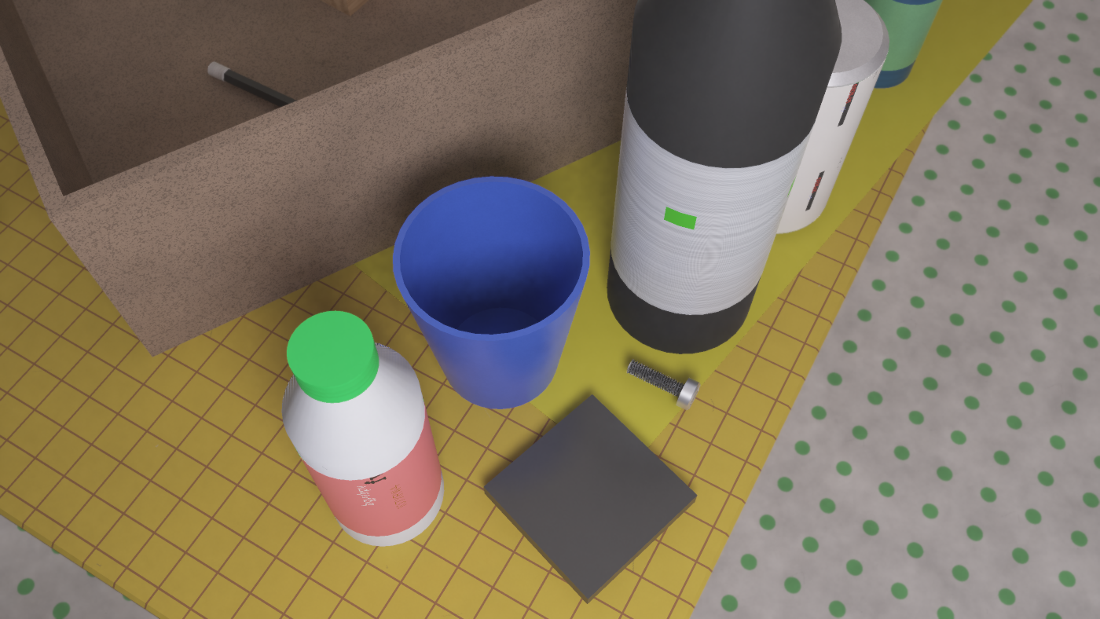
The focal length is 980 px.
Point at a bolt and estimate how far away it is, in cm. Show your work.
Position in the image: (666, 383)
Edge pixels: (629, 364), (694, 397)
Span in the image = √((694 − 629)² + (397 − 364)²) = 73 px
Actual span ≈ 3.6 cm
Distance = focal length × actual span ÷ span in the image = 980 × 3.6 ÷ 73 = 48.3 cm
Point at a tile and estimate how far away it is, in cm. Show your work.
Position in the image: (589, 497)
Edge pixels: (538, 440), (643, 550)
Span in the image = √((643 − 538)² + (550 − 440)²) = 152 px
Actual span ≈ 7.1 cm
Distance = focal length × actual span ÷ span in the image = 980 × 7.1 ÷ 152 = 45.8 cm
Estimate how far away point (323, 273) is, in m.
0.52
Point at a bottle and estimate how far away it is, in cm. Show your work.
Position in the image: (361, 430)
Edge pixels: (302, 460), (421, 394)
Span in the image = √((421 − 302)² + (460 − 394)²) = 136 px
Actual span ≈ 5.0 cm
Distance = focal length × actual span ÷ span in the image = 980 × 5.0 ÷ 136 = 36.0 cm
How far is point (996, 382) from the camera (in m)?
1.30
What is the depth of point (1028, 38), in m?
1.62
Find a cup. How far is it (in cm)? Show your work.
Position in the image: (493, 284)
Edge pixels: (451, 184), (554, 374)
Span in the image = √((554 − 451)² + (374 − 184)²) = 216 px
Actual span ≈ 10.1 cm
Distance = focal length × actual span ÷ span in the image = 980 × 10.1 ÷ 216 = 45.8 cm
